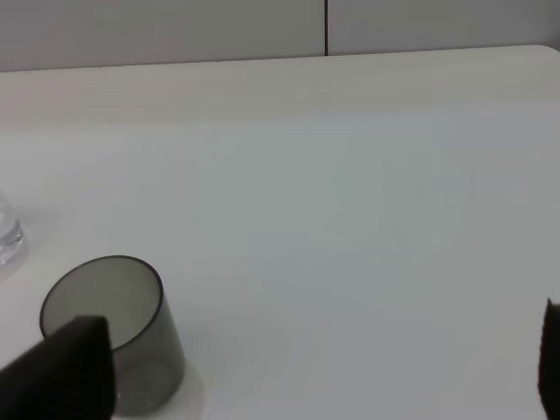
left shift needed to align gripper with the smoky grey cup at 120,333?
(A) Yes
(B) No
A

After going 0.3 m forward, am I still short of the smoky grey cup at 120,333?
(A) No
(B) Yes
A

